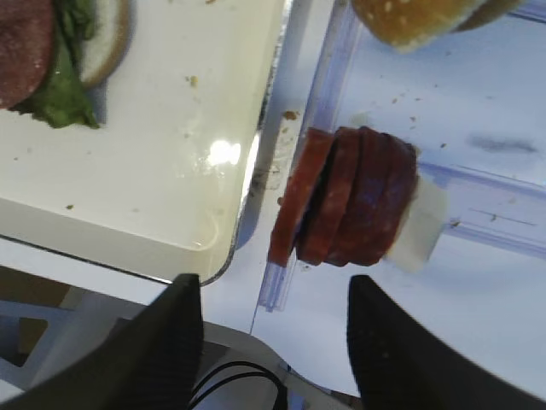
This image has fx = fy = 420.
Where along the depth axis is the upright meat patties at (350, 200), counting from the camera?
About 165 mm
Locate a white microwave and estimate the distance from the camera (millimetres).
This image doesn't seem to have a white microwave in it.
